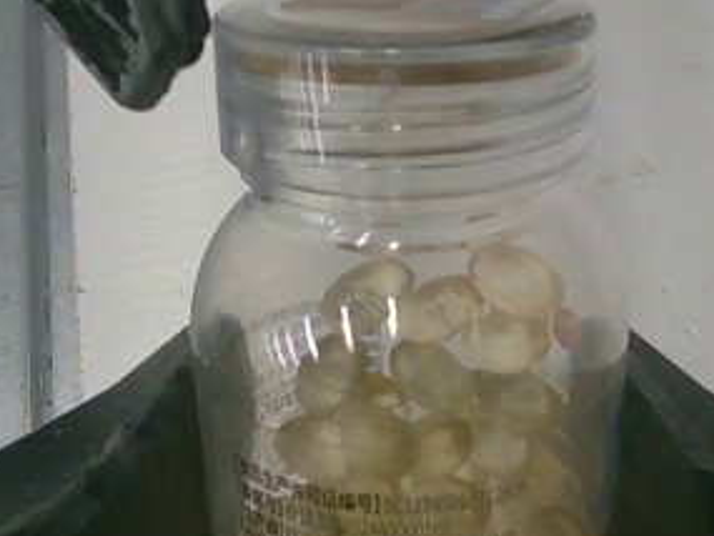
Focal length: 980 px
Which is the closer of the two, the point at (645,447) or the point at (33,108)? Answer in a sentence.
The closer one is the point at (645,447).
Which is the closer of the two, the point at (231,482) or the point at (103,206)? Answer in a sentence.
The closer one is the point at (231,482).
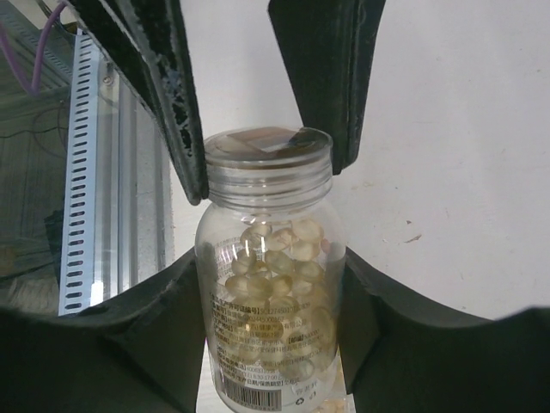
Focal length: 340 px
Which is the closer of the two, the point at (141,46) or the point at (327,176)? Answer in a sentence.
The closer one is the point at (141,46).
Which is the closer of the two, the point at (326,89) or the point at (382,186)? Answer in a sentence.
The closer one is the point at (326,89).
